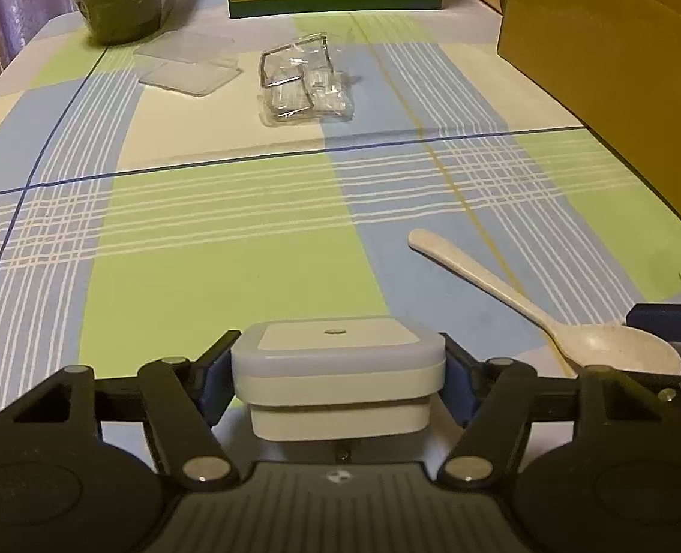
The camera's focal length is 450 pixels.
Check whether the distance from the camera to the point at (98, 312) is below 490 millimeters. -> yes
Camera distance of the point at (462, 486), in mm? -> 61 millimeters
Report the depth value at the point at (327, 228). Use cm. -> 24 centimeters
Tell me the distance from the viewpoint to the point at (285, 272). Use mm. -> 224 millimeters
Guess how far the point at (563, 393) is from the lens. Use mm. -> 92 millimeters
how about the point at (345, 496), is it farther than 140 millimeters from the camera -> no
